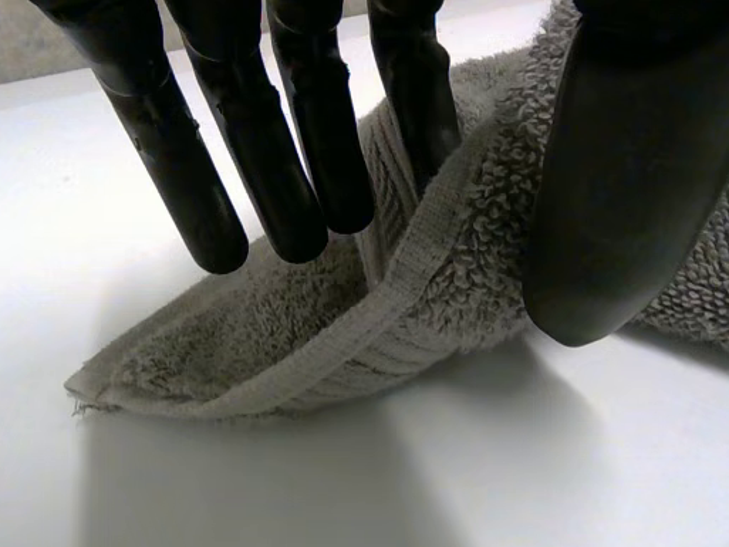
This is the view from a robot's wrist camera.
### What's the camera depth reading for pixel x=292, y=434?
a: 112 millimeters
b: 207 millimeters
b

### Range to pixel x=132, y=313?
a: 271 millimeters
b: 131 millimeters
a

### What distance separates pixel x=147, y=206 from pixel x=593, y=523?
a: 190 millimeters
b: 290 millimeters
b

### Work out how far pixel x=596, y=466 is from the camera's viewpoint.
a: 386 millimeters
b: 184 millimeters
b

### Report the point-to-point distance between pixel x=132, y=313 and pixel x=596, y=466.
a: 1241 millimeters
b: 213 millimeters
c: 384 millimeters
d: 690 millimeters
b

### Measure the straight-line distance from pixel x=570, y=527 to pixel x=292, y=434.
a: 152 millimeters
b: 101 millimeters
b

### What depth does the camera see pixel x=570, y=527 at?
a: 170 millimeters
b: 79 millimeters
a

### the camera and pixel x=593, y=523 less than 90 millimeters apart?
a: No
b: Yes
a

